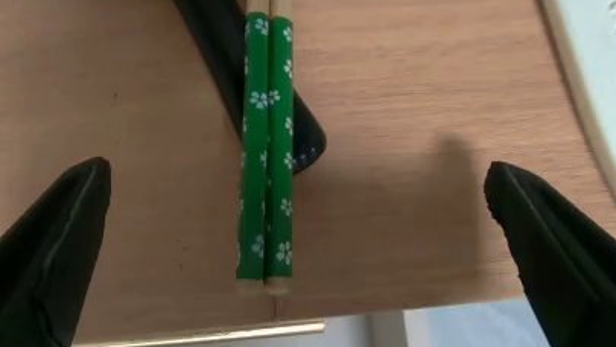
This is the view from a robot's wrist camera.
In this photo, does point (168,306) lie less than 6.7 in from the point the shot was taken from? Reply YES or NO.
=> YES
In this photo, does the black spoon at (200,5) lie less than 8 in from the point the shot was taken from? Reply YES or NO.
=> YES
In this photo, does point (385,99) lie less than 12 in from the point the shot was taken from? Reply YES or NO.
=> YES
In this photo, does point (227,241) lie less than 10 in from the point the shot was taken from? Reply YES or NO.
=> YES
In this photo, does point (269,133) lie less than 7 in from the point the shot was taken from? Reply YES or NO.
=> YES
